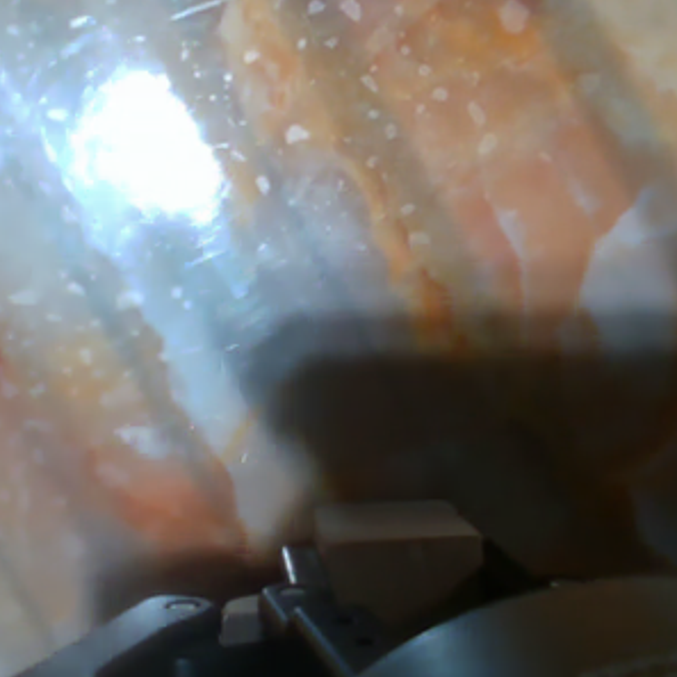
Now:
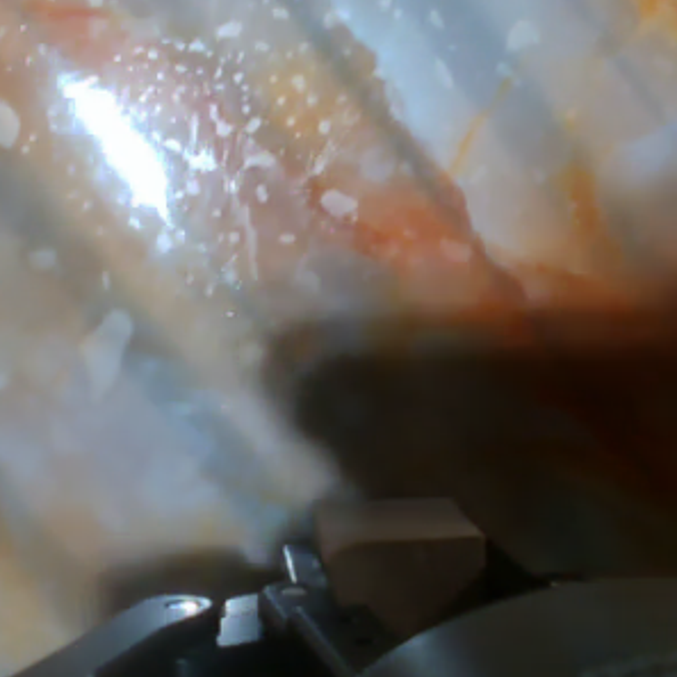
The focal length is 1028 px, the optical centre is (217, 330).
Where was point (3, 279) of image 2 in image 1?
out of view
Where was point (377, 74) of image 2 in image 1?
[161, 358]
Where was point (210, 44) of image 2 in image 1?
[3, 309]
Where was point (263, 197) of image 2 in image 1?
[37, 460]
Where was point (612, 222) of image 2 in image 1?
hidden
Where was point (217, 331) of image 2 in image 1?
out of view
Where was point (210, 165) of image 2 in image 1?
out of view
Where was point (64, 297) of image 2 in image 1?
out of view
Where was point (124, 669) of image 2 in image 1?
on the gripper
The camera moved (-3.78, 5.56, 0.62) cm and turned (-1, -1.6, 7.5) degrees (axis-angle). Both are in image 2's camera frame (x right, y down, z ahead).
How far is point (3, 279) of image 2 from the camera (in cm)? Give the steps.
Same point in image 1: out of view, so can't triangulate
Depth by eye ~ 21.5 cm
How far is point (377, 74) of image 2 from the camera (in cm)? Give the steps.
Same point in image 1: (161, 358)
Lens distortion: small
Without the rotation = (161, 358) rotated by (1, 1.6, -7.5) degrees = (193, 345)
Disparity in y = 345 - 74 = 271 px
Pixels from centre = 345 - 330 = 15 px
Depth = (focal length * move down - pixels from centre * move ahead) / disparity = (1028 * 5.56 - 15 * 0.62) / 271 = (5715.68 - 9.3) / 271 = 5706.38 / 271 = 21.1 cm
